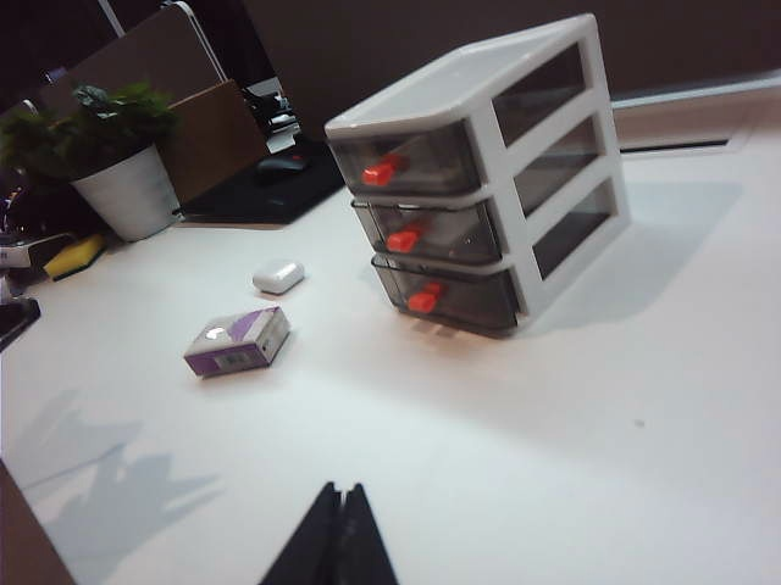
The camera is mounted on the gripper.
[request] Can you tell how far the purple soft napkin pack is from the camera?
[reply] Roughly 45.9 cm
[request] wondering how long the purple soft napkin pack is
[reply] Roughly 9.1 cm
